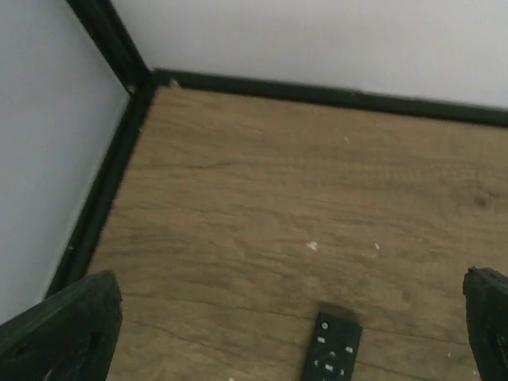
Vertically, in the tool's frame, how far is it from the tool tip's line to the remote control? 205 mm down
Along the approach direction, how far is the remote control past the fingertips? 149 mm
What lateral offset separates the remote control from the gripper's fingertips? 40 mm right
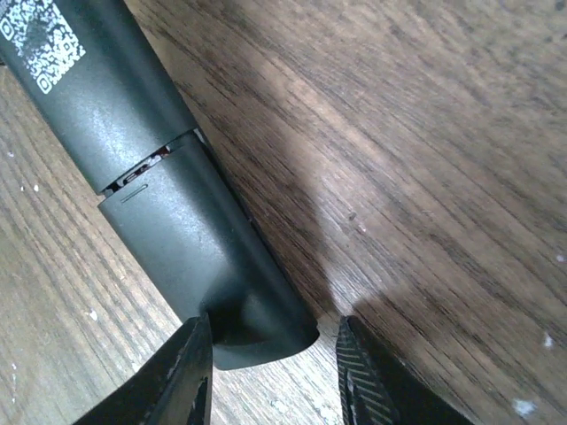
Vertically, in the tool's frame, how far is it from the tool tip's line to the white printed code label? 73 mm up
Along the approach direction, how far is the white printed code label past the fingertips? 17 mm
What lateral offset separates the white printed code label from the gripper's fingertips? 57 mm left
